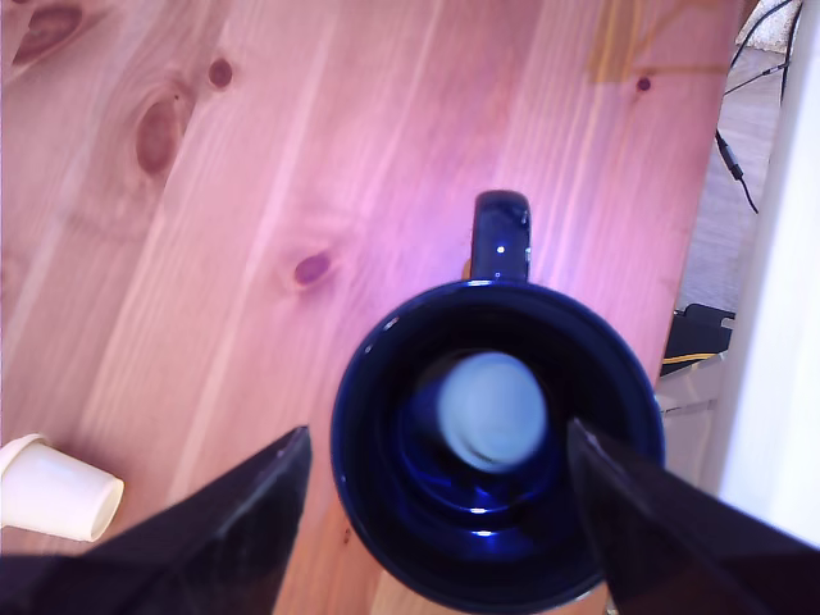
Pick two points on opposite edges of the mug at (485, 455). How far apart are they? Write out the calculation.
Real size ~ 8.0 cm
Edge pixels: (391, 573), (597, 316)
Apparent size = sqrt((597 - 391)**2 + (573 - 316)**2) = 329 px
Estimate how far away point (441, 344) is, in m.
0.184
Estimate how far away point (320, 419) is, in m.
0.240
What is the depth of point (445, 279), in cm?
24.6
